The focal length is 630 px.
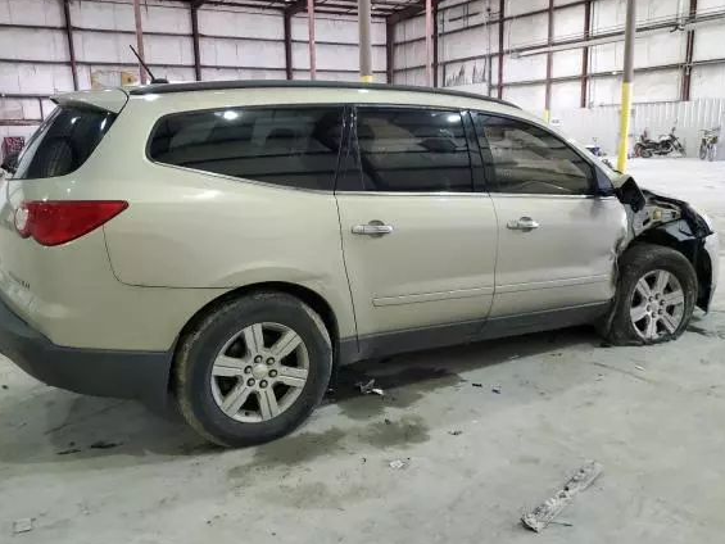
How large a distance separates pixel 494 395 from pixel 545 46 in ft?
85.3

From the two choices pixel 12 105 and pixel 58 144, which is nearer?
pixel 58 144

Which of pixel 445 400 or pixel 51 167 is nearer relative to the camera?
pixel 51 167

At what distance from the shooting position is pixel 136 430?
2957mm

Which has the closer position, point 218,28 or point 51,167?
point 51,167

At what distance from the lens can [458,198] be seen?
3.13 metres

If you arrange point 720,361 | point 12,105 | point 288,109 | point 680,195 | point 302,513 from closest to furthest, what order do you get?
point 302,513 < point 288,109 < point 720,361 < point 680,195 < point 12,105

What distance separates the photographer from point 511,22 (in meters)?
28.0

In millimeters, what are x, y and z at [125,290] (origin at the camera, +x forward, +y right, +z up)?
(2410, -922, -72)

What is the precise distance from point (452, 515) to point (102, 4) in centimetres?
2804

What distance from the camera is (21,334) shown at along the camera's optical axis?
8.19ft

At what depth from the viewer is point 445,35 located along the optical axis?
104ft

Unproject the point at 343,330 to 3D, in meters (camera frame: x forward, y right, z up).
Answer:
(2.92, -0.09, -0.27)

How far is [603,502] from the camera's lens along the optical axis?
235cm

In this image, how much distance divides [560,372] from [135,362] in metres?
2.34

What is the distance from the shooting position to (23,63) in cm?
2394

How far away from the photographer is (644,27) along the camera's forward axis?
23.0m

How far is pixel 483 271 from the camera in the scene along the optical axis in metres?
3.23

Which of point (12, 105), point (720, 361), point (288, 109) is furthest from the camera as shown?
point (12, 105)

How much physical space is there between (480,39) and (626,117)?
66.0 ft

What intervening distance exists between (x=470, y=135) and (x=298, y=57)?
2890 cm

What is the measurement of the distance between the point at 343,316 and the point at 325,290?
0.57 feet

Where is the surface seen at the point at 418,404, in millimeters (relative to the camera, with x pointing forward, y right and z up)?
(3220, 288, -678)
